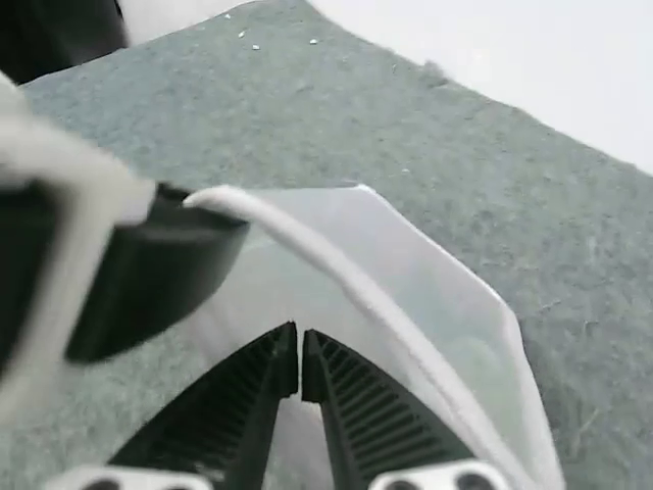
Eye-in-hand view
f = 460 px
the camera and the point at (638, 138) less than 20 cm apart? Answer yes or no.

No.

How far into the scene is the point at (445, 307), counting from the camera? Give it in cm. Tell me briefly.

The z-distance from the camera to the point at (445, 307) is 26 cm.

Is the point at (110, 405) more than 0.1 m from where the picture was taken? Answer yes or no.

Yes.

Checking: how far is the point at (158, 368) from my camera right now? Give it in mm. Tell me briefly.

Seen from the camera, the point at (158, 368) lies at a depth of 265 mm.

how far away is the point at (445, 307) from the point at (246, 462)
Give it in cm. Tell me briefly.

The distance of the point at (246, 462) from the point at (445, 307) is about 20 cm.

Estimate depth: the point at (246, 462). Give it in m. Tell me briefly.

From where the picture was taken, the point at (246, 462) is about 0.08 m away.

